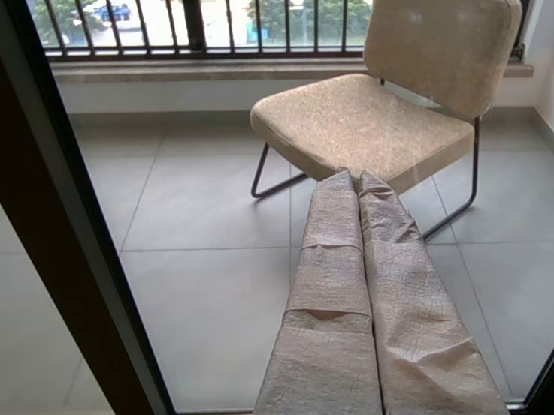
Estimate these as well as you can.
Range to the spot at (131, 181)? 2.037 m
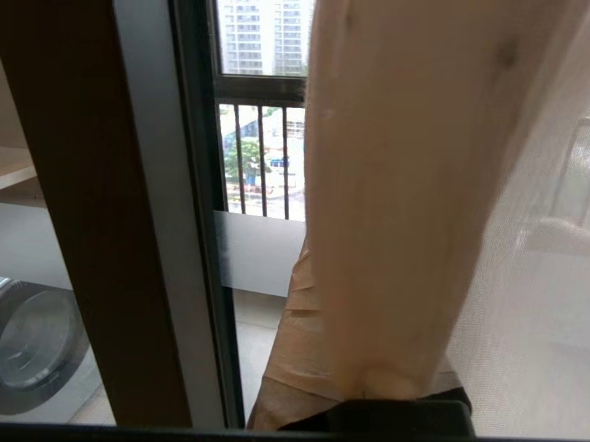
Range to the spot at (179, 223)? 0.301 m
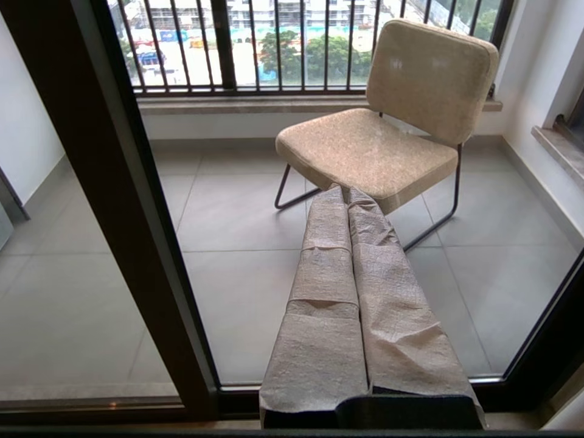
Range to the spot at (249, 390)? 1.134 m
